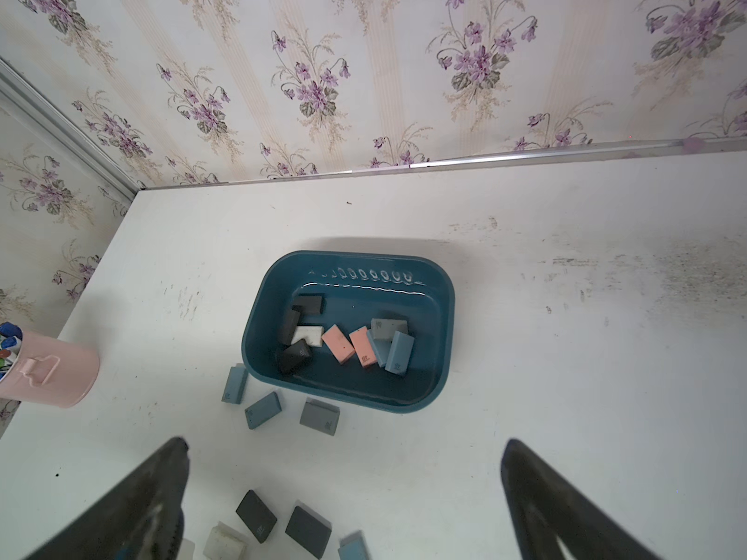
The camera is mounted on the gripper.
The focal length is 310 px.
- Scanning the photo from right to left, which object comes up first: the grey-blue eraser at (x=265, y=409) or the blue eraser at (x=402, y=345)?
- The blue eraser.
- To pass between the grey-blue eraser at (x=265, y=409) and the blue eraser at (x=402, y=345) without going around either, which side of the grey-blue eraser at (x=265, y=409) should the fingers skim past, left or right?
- Right.
